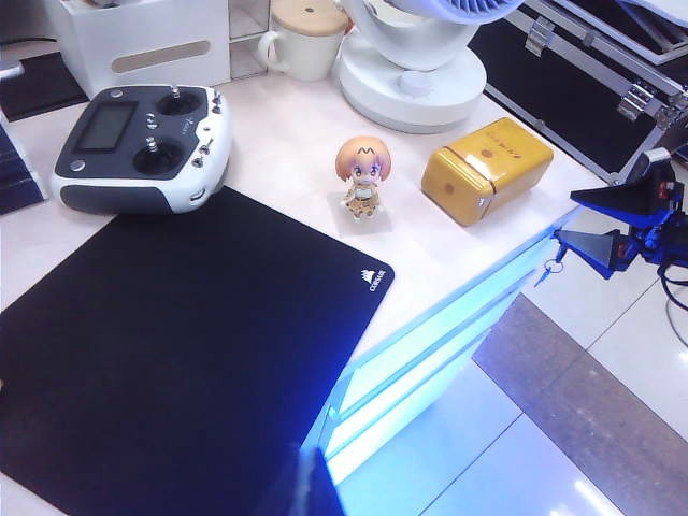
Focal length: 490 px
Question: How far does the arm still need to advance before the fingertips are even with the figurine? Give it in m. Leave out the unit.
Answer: 0.393

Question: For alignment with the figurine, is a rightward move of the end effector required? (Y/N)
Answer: Y.

